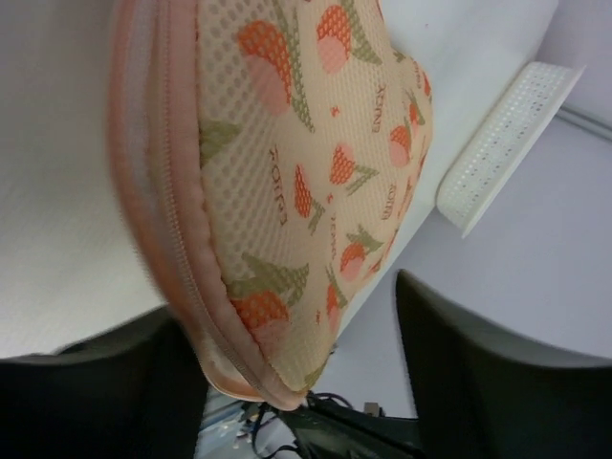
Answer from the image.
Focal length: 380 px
Input: How far away does pixel 96,354 sit from the point where this was shot? Tell me briefly.
Output: Somewhere near 7.0 centimetres.
Input: In three-dimensional space, how far apart are pixel 96,354 and pixel 311,434? Tell me briefly.
Output: Just about 13.0 centimetres.
Input: Pixel 479,342 — depth? Answer in a sentence.
Output: The depth is 8.3 centimetres.
Input: Tell me the distance between pixel 72,137 and pixel 479,342. Tell me briefly.
Output: roughly 13.4 centimetres
